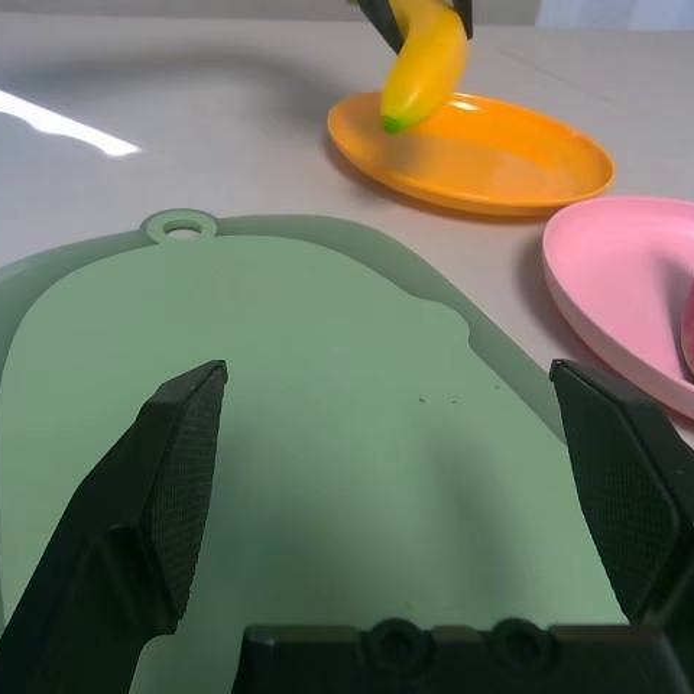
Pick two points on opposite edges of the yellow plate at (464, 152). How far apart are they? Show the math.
Physical span ≈ 19.2 cm
Opposite edges: (330, 133), (614, 174)
Apparent span = √((614 − 330)² + (174 − 133)²) = 287 px
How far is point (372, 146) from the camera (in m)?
0.40
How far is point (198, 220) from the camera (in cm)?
30.2
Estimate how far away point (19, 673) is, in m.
0.06
